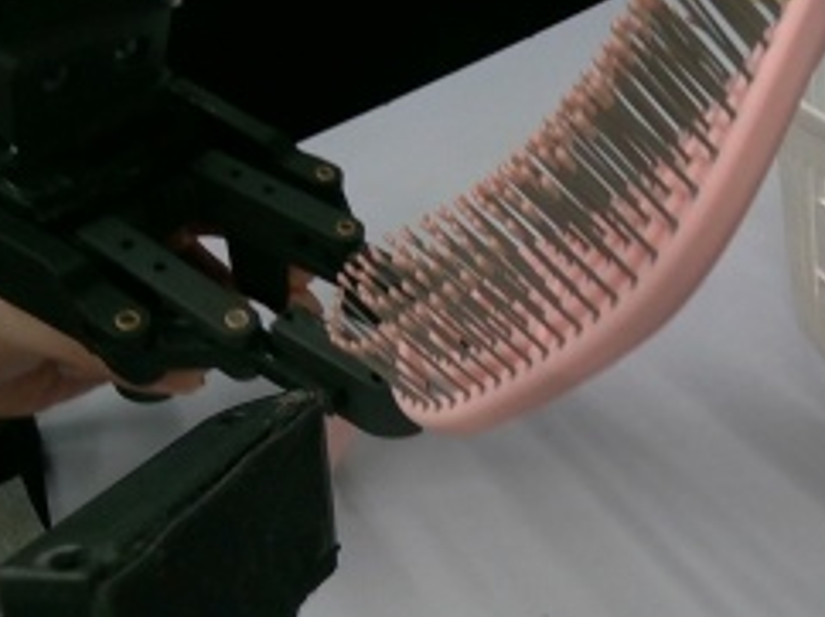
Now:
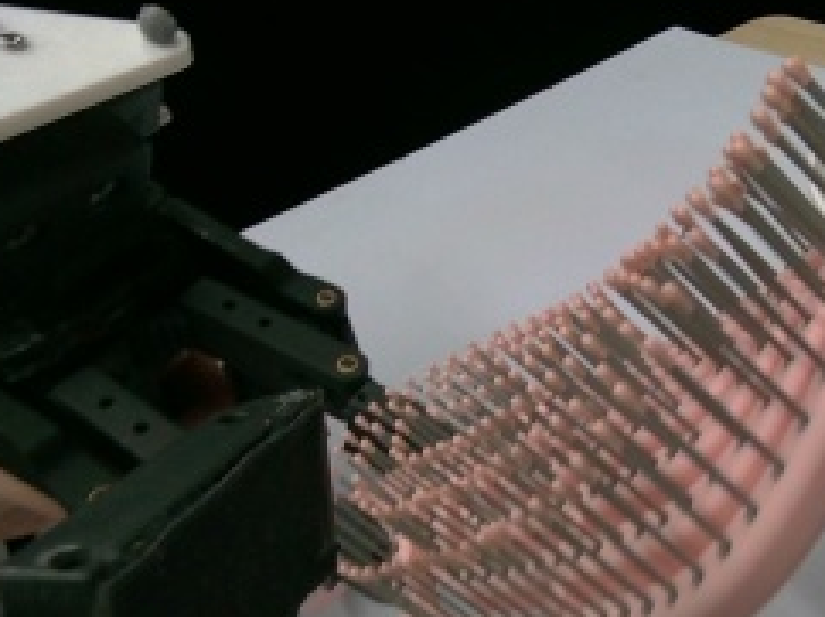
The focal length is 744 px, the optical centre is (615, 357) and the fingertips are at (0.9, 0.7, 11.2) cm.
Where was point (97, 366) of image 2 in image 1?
[118, 216]
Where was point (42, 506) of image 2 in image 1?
[63, 349]
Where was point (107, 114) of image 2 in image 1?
out of view
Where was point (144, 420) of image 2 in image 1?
[163, 261]
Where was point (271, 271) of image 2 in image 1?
[273, 146]
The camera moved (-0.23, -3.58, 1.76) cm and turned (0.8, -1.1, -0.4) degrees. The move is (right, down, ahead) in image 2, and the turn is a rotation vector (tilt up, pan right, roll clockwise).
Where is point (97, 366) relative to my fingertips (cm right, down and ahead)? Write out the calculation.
Same point in image 1: (118, 216)
Lens distortion: small
With the camera's turn undone = (118, 216) rotated by (-0.8, 1.1, 0.4) degrees = (141, 225)
Disparity in y = 225 - 366 = -141 px
Pixels from centre = 225 - 357 = -132 px
Depth = (focal length * move down - pixels from centre * move ahead) / disparity = (744 * (-3.58) - (-132) * 1.76) / (-141) = (-2663.52 - (-232.32)) / (-141) = -2431.2 / (-141) = 17.2 cm
Right of the camera = (x - centre x) * depth / focal length = (97 - 615) * 17.2 / 744 = -12.0 cm
Down from the camera = (y - centre y) * depth / focal length = (366 - 357) * 17.2 / 744 = 0.2 cm
From the fingertips = (right, down, depth) - fingertips = (-12.0, 0.2, 17.2) - (0.9, 0.7, 11.2) = (-12.9, -0.5, 6.0) cm
Is that point where the fingertips would close? no
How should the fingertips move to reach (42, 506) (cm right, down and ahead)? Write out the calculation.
Same point in image 1: (63, 349)
Lens distortion: small
With the camera's turn undone = (63, 349) rotated by (-0.8, 1.1, 0.4) degrees = (85, 356)
Disparity in y = 356 - 506 = -150 px
Pixels from centre = 356 - 357 = -1 px
Depth = (focal length * move down - pixels from centre * move ahead) / disparity = (744 * (-3.58) - (-1) * 1.76) / (-150) = (-2663.52 - (-1.76)) / (-150) = -2661.76 / (-150) = 17.7 cm
Right of the camera ~ -13.8 cm
Down from the camera ~ 3.6 cm
From the fingertips = (right, down, depth) - fingertips = (-13.8, 3.6, 17.7) - (0.9, 0.7, 11.2) = (-14.7, 2.9, 6.5) cm
Is that point where the fingertips would close? no
